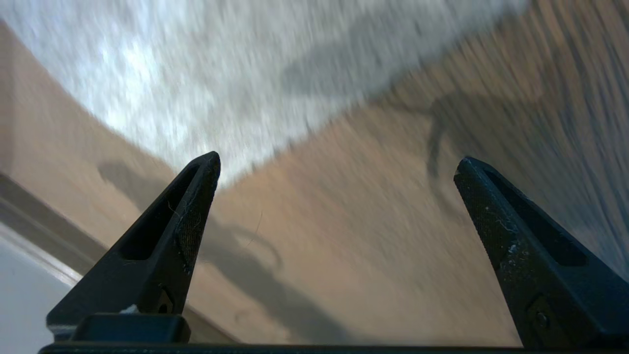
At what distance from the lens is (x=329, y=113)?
20.5 centimetres

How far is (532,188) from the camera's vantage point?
18.5 cm

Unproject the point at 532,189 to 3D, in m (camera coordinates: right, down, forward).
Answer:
(0.127, 0.006, 0.186)

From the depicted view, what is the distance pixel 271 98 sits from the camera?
0.21m

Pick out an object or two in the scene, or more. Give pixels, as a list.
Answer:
- rug [221, 73]

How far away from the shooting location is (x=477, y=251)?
242mm

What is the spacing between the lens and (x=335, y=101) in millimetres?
198

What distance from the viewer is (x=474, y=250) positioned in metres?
0.24

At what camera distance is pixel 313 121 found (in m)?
0.21

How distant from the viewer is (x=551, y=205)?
0.619ft
